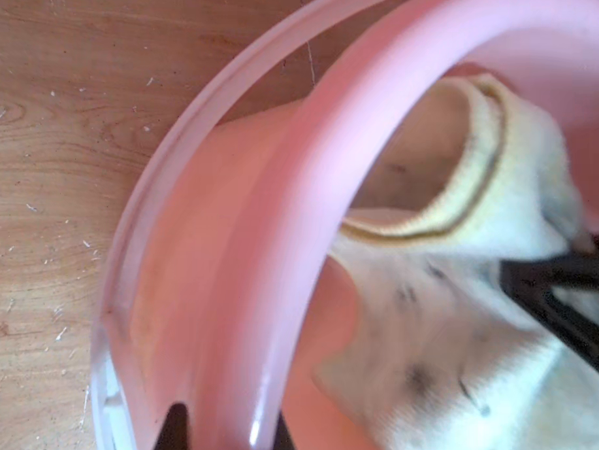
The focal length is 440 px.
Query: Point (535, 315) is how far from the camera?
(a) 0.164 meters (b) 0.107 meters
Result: (a) 0.164 meters
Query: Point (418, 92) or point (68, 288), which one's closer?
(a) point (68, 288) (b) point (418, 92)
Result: (b) point (418, 92)
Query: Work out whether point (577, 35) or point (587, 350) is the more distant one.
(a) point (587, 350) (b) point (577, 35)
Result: (a) point (587, 350)
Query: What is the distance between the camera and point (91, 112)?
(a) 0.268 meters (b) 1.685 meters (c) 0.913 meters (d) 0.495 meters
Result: (a) 0.268 meters
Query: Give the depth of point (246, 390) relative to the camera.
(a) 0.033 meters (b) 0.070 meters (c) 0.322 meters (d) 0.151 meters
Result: (b) 0.070 meters
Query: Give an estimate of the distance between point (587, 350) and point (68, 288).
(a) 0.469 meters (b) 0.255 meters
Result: (b) 0.255 meters
